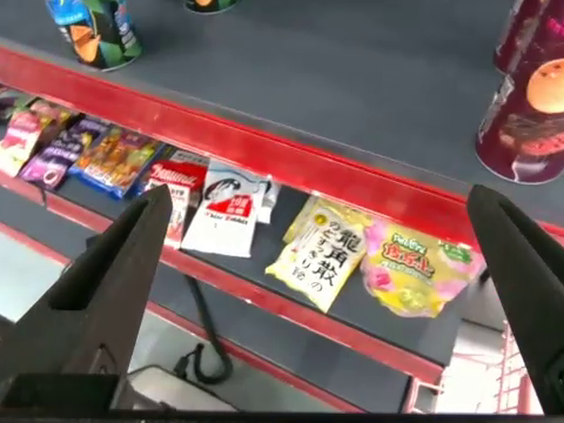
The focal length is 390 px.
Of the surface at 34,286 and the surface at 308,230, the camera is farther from the surface at 34,286.
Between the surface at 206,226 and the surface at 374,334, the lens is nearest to the surface at 374,334.
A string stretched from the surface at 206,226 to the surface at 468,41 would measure 52.6 centimetres.
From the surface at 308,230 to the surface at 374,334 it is 21.1 centimetres.
